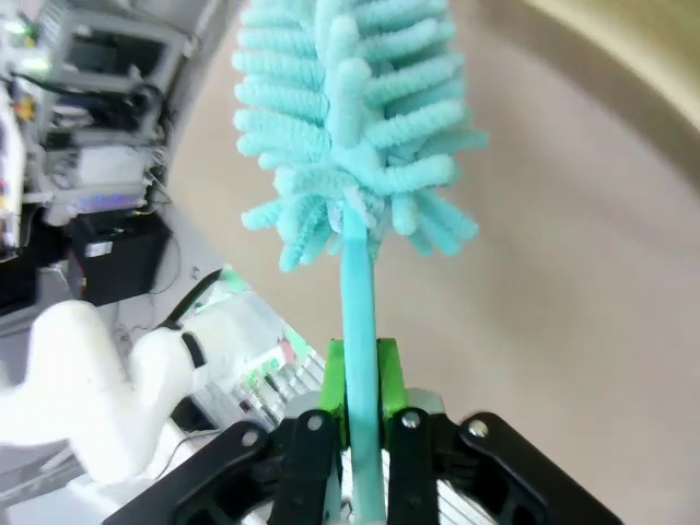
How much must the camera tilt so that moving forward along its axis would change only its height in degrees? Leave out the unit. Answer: 32
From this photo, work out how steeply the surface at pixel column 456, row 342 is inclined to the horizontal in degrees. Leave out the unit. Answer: 0
